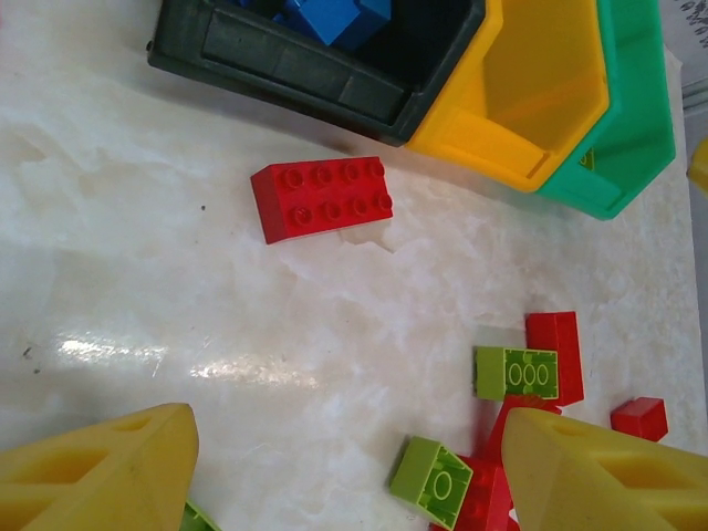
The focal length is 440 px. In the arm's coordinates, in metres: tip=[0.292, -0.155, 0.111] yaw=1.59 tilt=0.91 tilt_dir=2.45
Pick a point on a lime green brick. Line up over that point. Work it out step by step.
Lime green brick: pixel (431, 480)
Going straight down, the gripper lands at: (188, 392)
Offset right in the picture ≈ 0.117 m
Offset up in the picture ≈ -0.047 m
Picture right, in the arm's axes = (cos(yaw), sin(yaw)) = (cos(1.59), sin(1.59)) = (-0.019, 1.000)
Picture up, in the arm's axes = (-sin(yaw), cos(yaw)) = (-1.000, -0.019)
Move = offset right · picture right + offset up · picture up = 0.117 · (-0.019, 1.000) + (-0.047) · (-1.000, -0.019) = (0.045, 0.118) m
Goal = tip + move = (0.292, -0.155) + (0.045, 0.118) = (0.337, -0.037) m
Distance to move = √(0.045² + 0.118²) = 0.126 m
Already lined up (within 0.02 m)? 0.126 ≥ 0.02, so no
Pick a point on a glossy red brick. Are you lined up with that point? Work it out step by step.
Glossy red brick: pixel (303, 198)
Going straight down, the gripper lands at: (188, 392)
Offset right in the picture ≈ 0.037 m
Offset up in the picture ≈ 0.081 m
Picture right, in the arm's axes = (cos(yaw), sin(yaw)) = (cos(1.59), sin(1.59)) = (-0.019, 1.000)
Picture up, in the arm's axes = (-sin(yaw), cos(yaw)) = (-1.000, -0.019)
Move = offset right · picture right + offset up · picture up = 0.037 · (-0.019, 1.000) + 0.081 · (-1.000, -0.019) = (-0.082, 0.035) m
Goal = tip + move = (0.292, -0.155) + (-0.082, 0.035) = (0.210, -0.120) m
Distance to move = √((-0.082)² + 0.035²) = 0.089 m
Lined up (within 0.02 m)? 0.089 ≥ 0.02, so no
